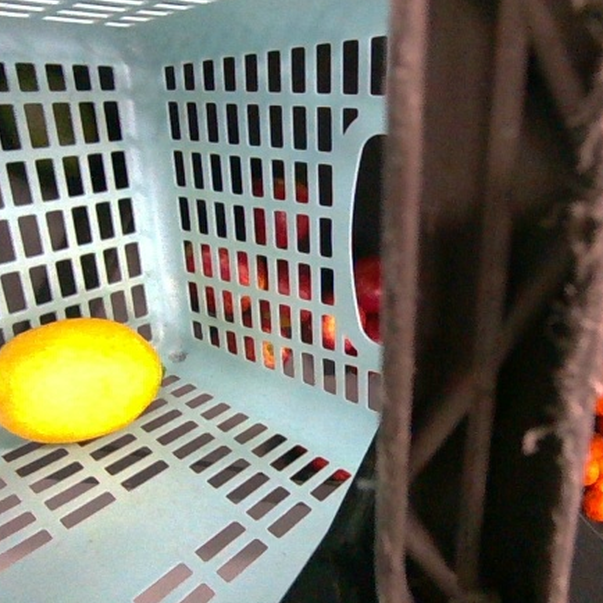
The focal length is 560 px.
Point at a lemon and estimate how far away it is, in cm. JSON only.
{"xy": [68, 380], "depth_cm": 26.3}
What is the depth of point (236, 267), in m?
0.314
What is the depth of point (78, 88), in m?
0.284
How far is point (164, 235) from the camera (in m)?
0.335
